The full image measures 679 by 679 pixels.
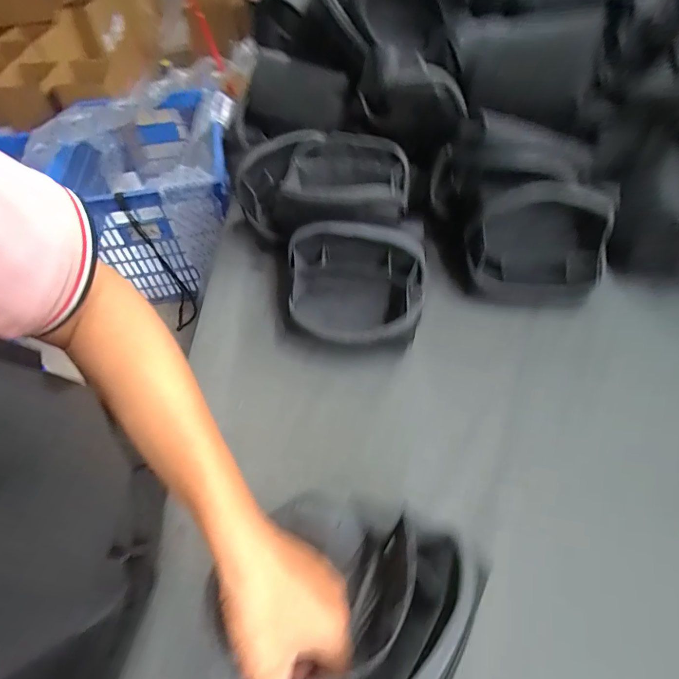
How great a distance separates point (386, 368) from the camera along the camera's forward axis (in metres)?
0.608

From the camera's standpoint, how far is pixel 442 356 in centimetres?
58.4

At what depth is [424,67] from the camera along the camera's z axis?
56.9 centimetres

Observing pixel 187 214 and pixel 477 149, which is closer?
pixel 477 149

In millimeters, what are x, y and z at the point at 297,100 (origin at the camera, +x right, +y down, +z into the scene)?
(-86, -480, 801)

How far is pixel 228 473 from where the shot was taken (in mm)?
231

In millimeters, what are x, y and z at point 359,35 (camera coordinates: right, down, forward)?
(34, -539, 717)

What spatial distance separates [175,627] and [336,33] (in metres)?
0.891

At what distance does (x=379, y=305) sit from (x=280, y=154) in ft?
0.932

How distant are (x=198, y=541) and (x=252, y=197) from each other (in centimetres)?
48.7

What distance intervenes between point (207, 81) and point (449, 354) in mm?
2356

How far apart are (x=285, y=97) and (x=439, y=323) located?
590 millimetres

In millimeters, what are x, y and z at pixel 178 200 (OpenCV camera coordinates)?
(-630, -539, 1519)

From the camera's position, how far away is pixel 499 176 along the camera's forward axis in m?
0.474

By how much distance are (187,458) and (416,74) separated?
614mm

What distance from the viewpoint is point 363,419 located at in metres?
0.629

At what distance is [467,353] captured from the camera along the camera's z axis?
57.5 centimetres

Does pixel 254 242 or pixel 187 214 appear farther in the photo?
pixel 187 214

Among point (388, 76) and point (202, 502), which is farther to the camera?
point (388, 76)

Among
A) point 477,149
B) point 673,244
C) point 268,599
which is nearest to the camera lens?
point 268,599

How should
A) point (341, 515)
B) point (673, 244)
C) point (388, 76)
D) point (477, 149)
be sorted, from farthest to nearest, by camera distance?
point (388, 76), point (673, 244), point (477, 149), point (341, 515)

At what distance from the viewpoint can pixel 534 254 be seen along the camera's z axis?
49.8 cm

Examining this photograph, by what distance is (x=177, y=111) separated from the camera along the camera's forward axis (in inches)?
95.20
